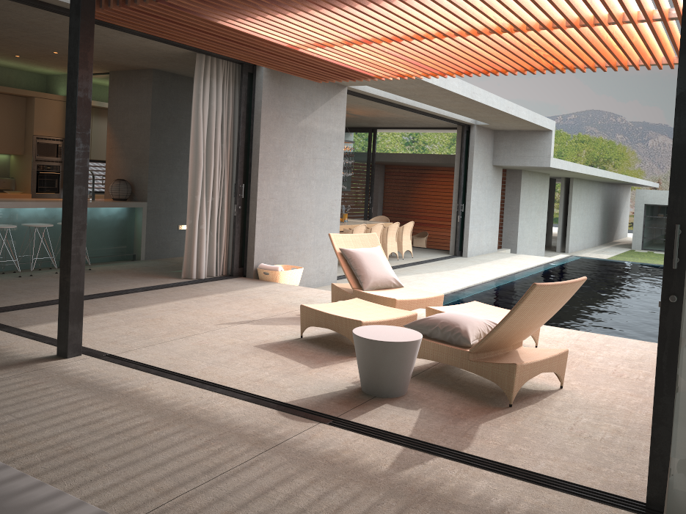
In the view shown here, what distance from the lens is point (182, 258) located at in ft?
34.5

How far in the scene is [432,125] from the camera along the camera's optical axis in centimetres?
1634

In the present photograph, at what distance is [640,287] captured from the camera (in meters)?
12.5

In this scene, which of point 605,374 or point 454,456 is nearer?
point 454,456

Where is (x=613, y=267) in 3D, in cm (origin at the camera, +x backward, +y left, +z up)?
(-1558, -648, -26)

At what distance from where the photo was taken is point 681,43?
108 inches

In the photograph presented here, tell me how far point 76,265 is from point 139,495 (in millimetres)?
2332

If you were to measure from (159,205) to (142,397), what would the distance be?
6.58m

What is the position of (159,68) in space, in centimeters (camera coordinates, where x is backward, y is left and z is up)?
(-970, 280, 287)

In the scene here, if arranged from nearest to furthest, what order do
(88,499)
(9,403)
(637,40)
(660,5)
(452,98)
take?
(88,499), (9,403), (660,5), (637,40), (452,98)

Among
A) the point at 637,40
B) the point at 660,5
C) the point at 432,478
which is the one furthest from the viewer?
the point at 637,40

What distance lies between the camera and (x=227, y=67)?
8621 mm

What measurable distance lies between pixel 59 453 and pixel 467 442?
2.10 m

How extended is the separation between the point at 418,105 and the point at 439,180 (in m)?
8.39

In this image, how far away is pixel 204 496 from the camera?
9.42 feet

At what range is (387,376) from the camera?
14.1 feet

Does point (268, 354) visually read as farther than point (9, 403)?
Yes

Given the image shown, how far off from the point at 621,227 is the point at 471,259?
24.8 meters

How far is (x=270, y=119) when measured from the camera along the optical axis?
29.1 ft

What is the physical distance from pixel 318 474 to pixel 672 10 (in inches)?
172

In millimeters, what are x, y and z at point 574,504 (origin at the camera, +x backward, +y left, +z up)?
(-2985, -1034, -1098)

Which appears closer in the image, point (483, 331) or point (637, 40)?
point (483, 331)

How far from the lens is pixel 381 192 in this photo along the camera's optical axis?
72.3 ft
